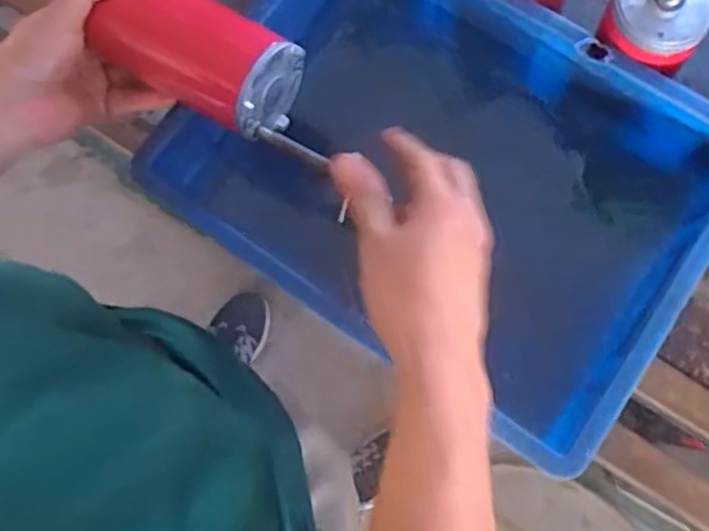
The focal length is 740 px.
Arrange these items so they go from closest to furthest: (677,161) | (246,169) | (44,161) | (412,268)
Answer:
(412,268)
(677,161)
(246,169)
(44,161)

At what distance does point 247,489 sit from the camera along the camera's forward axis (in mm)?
408

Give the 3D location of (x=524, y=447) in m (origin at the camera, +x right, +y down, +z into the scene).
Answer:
(0.117, 0.124, 0.507)

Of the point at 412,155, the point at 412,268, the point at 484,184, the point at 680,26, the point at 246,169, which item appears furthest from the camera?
the point at 484,184

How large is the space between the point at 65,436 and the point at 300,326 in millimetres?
1129

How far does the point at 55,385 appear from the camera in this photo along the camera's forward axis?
0.325 m

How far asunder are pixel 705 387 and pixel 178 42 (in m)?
0.519

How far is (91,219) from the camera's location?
149.5 cm

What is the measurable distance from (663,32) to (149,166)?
0.401m

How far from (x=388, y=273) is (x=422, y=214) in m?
0.040

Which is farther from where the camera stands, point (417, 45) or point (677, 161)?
point (417, 45)

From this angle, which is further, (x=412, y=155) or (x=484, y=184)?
(x=484, y=184)

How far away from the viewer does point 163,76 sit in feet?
1.765

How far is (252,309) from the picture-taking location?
145.2 cm

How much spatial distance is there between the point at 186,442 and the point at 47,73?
0.994 feet

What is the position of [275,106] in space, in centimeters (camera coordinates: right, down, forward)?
(-5.7, -11.7, 53.6)

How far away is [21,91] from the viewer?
1.650 ft

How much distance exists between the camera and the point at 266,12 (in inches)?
23.32

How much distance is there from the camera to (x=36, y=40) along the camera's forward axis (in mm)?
498

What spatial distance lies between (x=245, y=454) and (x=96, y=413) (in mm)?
99

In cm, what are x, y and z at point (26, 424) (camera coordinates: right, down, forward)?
(-12.5, 6.0, 29.8)

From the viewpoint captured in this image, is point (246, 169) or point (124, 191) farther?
point (124, 191)

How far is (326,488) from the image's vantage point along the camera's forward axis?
2.156 ft
